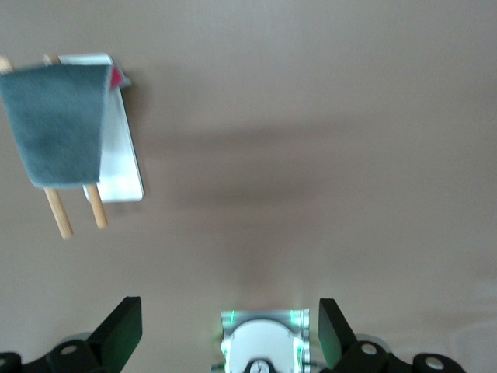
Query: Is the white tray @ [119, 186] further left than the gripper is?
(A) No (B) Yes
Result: B
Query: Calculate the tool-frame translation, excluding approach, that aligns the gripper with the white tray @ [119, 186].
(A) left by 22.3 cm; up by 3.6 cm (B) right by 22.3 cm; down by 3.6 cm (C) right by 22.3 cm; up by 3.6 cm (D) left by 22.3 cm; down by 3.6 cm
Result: A
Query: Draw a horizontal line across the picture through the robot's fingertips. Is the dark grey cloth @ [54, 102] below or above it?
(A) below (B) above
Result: B
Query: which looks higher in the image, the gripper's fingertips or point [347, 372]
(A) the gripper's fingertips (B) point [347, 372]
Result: A
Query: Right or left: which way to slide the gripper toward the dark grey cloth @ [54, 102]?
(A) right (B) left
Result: B
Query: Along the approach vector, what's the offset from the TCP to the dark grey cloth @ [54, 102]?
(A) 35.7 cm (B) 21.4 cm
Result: B
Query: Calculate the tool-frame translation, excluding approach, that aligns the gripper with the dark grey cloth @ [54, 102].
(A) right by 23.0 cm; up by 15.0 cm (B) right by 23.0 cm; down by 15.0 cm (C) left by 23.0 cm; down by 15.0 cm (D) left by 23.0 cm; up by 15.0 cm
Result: D
